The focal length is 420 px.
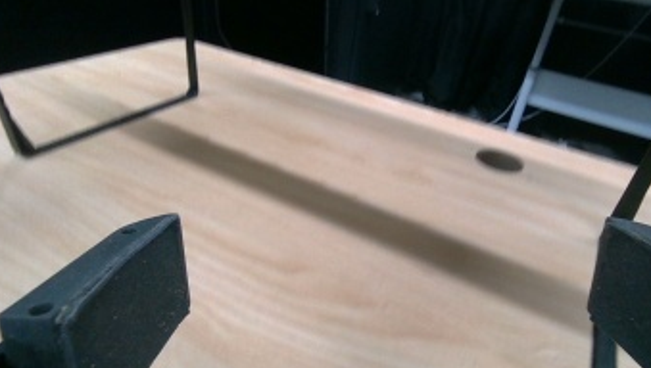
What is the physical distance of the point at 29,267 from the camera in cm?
26.4

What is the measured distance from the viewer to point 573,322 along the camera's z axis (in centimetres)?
25.0

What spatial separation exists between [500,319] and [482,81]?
6.356ft

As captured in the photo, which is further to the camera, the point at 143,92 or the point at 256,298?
the point at 143,92

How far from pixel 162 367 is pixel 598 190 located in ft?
1.313

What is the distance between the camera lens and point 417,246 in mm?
304

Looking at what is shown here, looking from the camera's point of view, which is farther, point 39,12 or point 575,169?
point 39,12

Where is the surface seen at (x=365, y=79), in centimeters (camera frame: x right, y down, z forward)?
(17.1, -43.4, 174.8)

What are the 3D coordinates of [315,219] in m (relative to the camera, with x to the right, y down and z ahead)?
(-0.007, 0.028, 0.324)

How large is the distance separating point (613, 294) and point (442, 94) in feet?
7.025

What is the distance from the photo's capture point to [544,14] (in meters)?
1.719

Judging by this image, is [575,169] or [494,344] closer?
[494,344]

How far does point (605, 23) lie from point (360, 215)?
1.690 meters

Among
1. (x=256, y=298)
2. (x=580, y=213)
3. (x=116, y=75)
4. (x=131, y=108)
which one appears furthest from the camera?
(x=116, y=75)

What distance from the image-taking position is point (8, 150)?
378mm

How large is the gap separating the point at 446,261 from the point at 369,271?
5.8 cm

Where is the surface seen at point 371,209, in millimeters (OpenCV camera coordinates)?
(38, 21, 339)

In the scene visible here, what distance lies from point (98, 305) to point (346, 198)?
0.292 m

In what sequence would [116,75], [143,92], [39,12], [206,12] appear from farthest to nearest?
[206,12] → [39,12] → [116,75] → [143,92]

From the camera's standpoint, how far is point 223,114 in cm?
47.4

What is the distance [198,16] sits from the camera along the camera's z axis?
1482mm

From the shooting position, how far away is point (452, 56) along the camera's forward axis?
2.006 m

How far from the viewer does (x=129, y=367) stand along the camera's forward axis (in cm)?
7.1
